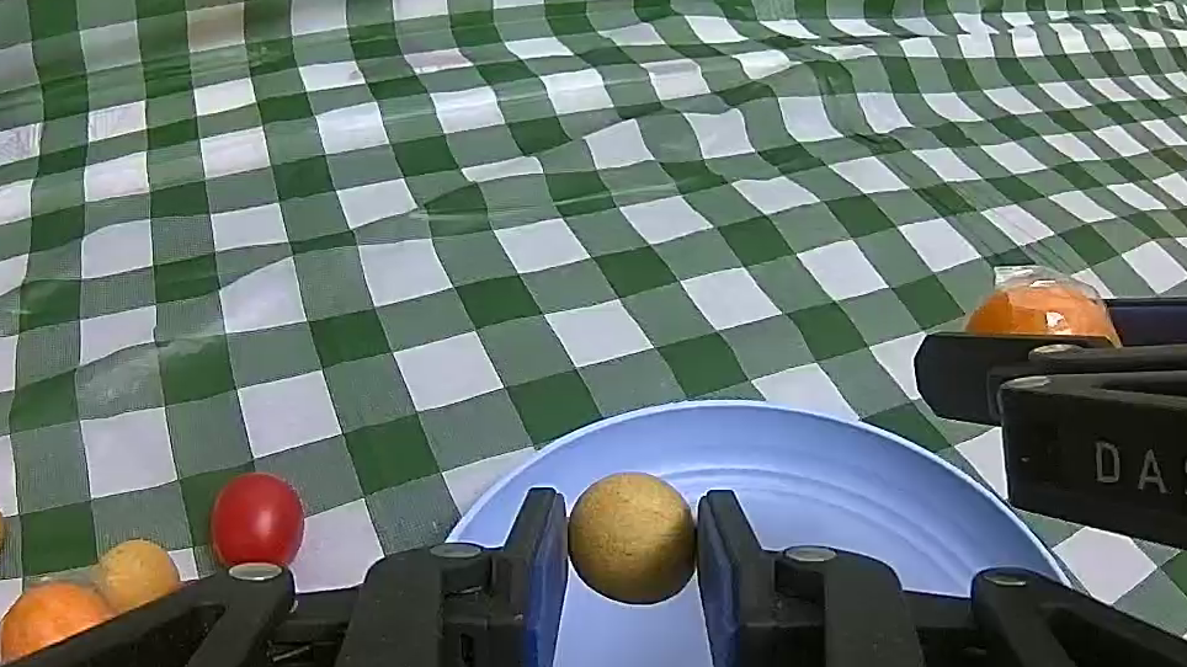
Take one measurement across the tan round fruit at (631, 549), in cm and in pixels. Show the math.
Physical size ≈ 2.0 cm
Endpoints: (631, 473), (631, 602)
Size in the image = 602 - 473 = 129 px
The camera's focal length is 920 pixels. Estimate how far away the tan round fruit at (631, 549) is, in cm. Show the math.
Distance = focal length × physical size / size in the image = 920 × 2.0 / 129 = 14.3 cm
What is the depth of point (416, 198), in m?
0.415
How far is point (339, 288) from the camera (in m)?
0.362
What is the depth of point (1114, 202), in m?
0.501
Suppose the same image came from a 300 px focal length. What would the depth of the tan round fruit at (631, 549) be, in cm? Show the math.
Distance = focal length × physical size / size in the image = 300 × 2.0 / 129 = 4.7 cm
